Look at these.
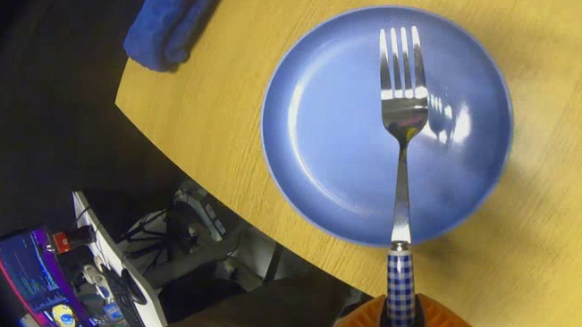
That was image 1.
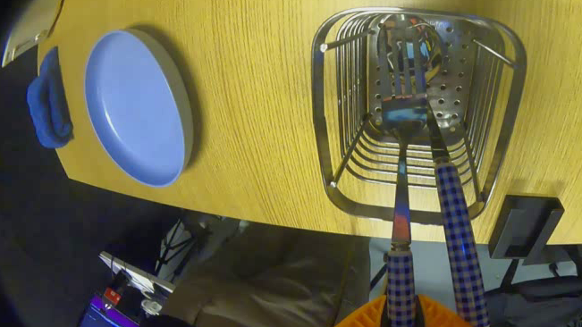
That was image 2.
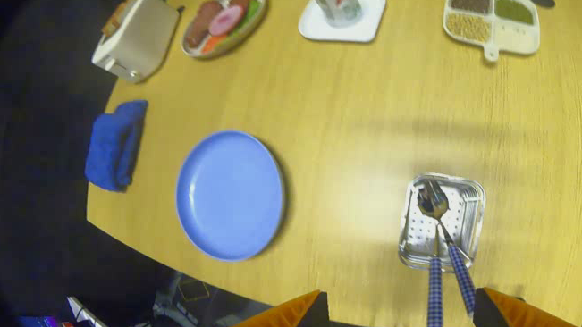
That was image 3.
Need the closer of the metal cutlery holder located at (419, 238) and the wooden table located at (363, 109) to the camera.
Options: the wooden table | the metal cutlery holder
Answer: the metal cutlery holder
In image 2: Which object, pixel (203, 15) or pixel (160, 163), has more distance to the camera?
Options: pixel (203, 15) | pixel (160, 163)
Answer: pixel (160, 163)
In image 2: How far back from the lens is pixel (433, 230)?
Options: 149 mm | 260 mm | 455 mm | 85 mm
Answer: 260 mm
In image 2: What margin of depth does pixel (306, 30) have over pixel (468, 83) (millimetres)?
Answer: 31 mm
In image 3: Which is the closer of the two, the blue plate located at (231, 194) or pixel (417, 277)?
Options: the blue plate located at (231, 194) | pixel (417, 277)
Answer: pixel (417, 277)
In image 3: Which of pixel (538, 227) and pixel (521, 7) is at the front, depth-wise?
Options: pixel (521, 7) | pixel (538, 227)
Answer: pixel (538, 227)
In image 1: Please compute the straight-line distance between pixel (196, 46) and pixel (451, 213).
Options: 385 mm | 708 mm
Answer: 385 mm
